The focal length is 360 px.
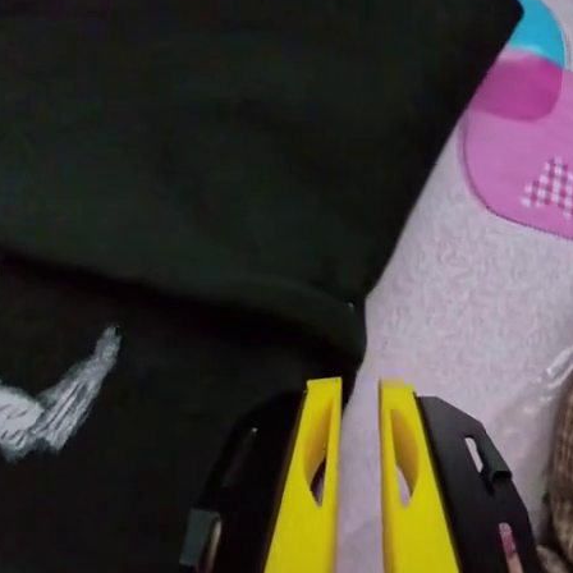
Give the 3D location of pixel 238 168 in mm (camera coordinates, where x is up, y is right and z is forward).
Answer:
(56, -24, 170)

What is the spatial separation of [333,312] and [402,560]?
0.379 feet

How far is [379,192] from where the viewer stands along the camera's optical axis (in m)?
0.159

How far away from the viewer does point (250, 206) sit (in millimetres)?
170

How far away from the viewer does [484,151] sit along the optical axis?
0.588 ft

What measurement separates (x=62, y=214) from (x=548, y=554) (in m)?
0.378

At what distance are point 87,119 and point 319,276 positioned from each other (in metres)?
0.159

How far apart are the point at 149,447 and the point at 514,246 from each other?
24.4cm

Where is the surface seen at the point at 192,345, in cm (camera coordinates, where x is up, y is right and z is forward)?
(-3.0, -5.1, 18.9)

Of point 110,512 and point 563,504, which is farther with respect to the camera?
point 110,512

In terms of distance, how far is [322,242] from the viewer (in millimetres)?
164

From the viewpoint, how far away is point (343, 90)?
0.157m

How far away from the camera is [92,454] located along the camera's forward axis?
200mm

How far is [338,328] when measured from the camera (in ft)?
0.523

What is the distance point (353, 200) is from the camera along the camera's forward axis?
161mm

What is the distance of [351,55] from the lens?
15.5cm

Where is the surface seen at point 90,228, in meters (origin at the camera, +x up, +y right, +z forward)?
(0.035, -0.105, 0.183)

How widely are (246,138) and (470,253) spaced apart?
129 mm

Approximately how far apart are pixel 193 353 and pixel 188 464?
68 mm
